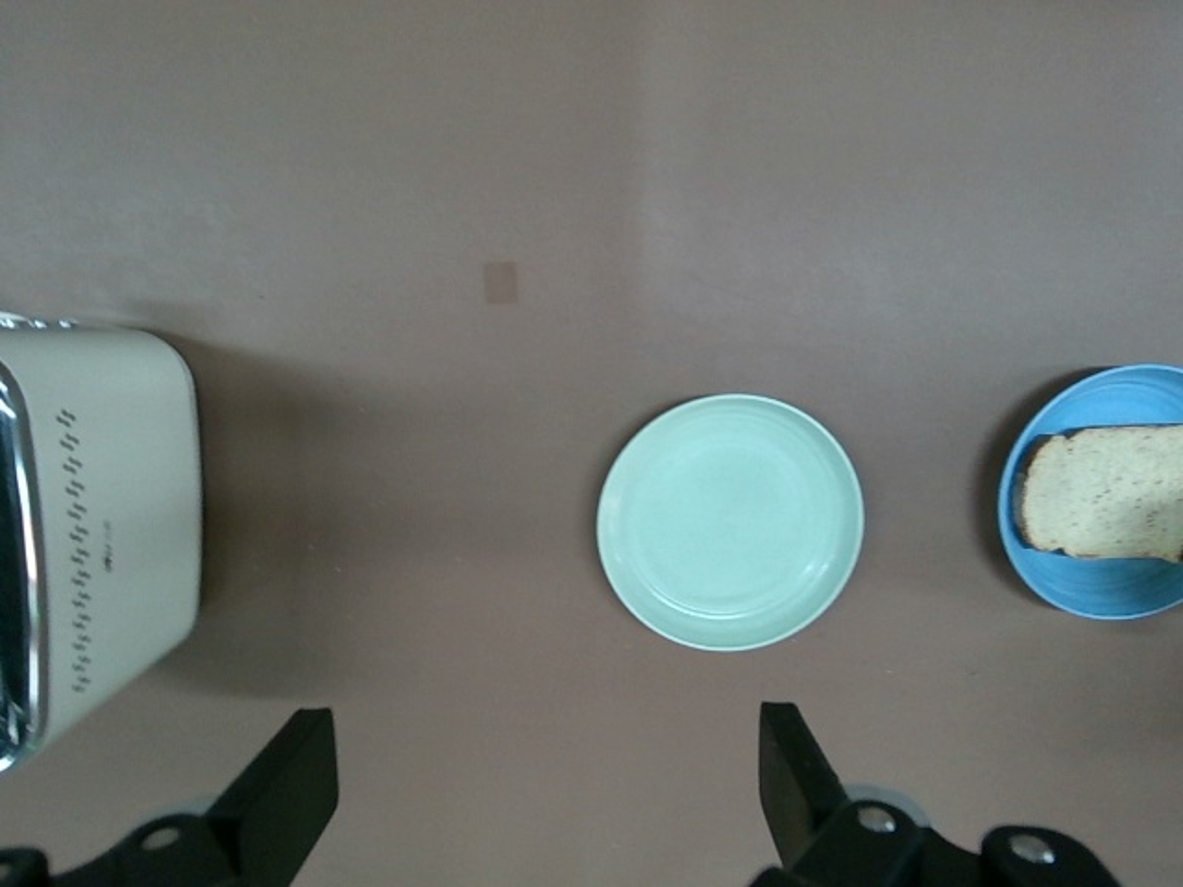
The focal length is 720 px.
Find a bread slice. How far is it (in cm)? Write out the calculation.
Position in the image: (1098, 494)
Edge pixels: (1098, 427), (1098, 557)
Span in the image = 557 − 427 = 130 px
Real span ≈ 10.1 cm
Depth = focal length × real span / span in the image = 720 × 10.1 / 130 = 55.9 cm
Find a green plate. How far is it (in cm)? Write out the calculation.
Position in the image: (729, 522)
Edge pixels: (597, 522), (862, 522)
Span in the image = 862 − 597 = 265 px
Real span ≈ 19.8 cm
Depth = focal length × real span / span in the image = 720 × 19.8 / 265 = 53.8 cm
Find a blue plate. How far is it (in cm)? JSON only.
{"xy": [1143, 392], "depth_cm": 53.6}
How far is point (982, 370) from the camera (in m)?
0.540
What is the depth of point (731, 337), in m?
0.533
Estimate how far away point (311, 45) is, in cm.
49.3
